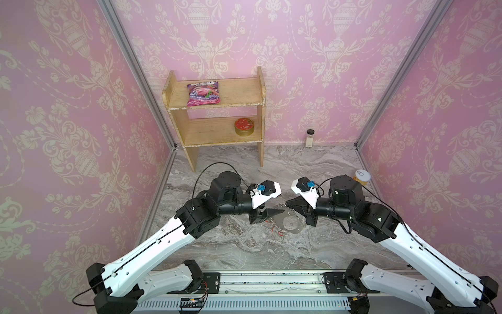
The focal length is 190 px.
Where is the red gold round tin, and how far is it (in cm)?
(244, 127), 96.5 cm
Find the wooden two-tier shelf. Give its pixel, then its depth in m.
(194, 133), 0.990 m
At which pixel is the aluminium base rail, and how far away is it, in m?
(221, 282), 0.765 m
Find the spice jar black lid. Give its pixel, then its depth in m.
(310, 132), 1.173 m
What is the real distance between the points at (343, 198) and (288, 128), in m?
0.756
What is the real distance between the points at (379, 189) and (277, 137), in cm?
64.7
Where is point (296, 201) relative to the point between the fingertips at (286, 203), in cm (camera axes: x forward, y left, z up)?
-4.1, -2.4, 1.5
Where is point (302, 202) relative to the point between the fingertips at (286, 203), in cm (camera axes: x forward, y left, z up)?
-6.4, -3.8, 1.7
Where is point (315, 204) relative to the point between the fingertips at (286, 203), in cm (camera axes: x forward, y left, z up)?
-7.9, -7.2, 1.4
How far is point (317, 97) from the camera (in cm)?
102.7
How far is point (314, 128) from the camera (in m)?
1.179
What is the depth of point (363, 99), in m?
1.027
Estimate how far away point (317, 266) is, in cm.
78.7
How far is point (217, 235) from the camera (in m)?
0.870
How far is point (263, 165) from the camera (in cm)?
112.5
